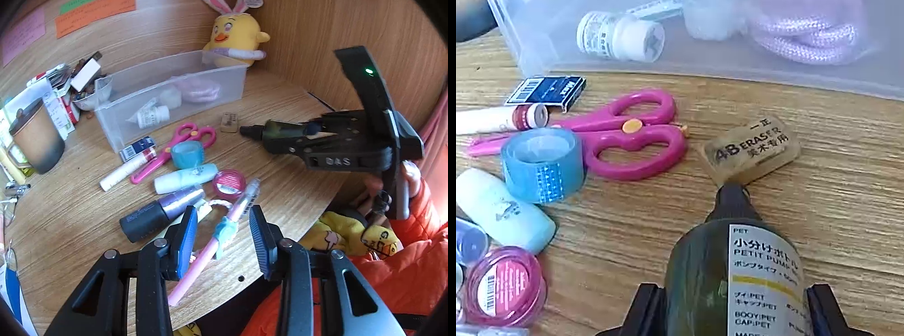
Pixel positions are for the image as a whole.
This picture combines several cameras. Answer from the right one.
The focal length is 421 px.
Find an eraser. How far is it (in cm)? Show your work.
Pixel: (751, 151)
Endpoints: (709, 168), (796, 134)
Span in pixels = √((796 - 709)² + (168 - 134)²) = 93 px
Actual span ≈ 4.1 cm
Depth = focal length · actual span / span in pixels = 421 · 4.1 / 93 = 18.6 cm
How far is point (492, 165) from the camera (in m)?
0.206
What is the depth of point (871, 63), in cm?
19.0
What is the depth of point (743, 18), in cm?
19.1
